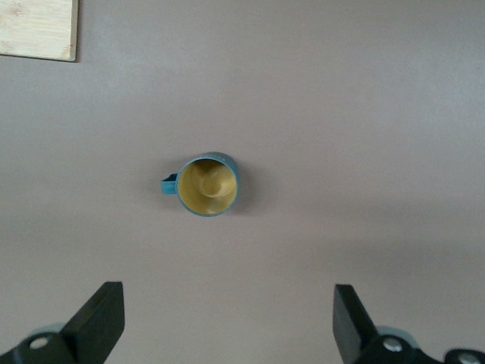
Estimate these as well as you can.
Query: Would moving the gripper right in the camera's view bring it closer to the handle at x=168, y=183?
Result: no
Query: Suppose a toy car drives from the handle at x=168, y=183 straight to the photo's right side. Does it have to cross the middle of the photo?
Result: yes
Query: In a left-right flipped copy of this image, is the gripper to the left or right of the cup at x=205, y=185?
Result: left
